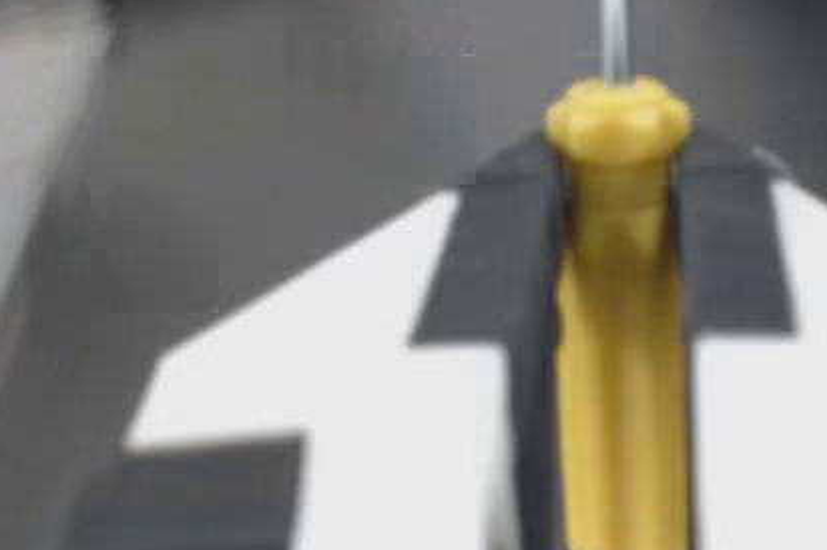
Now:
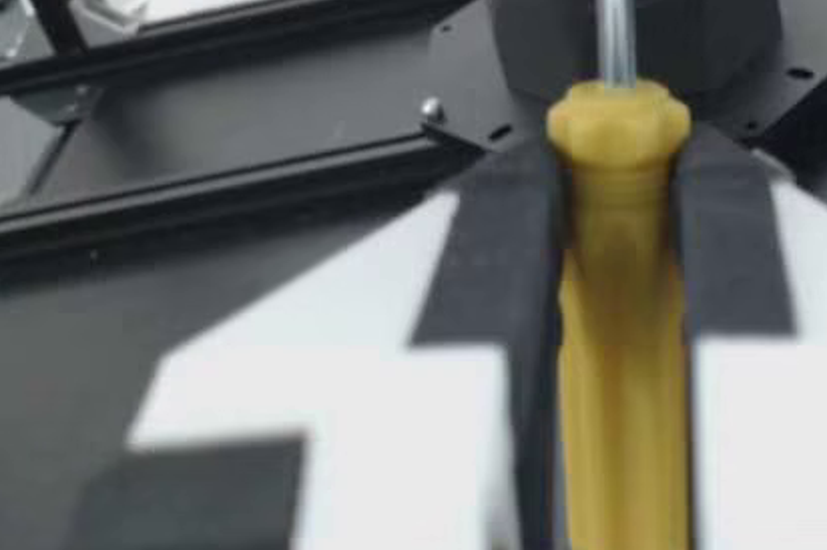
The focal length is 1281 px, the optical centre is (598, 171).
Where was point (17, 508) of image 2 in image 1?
[196, 224]
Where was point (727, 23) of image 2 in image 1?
out of view
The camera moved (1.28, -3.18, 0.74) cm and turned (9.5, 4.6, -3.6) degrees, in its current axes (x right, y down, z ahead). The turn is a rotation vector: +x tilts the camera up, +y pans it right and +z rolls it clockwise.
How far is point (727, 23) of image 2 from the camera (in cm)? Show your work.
Match in image 1: out of view, so can't triangulate
Estimated depth: about 52.8 cm
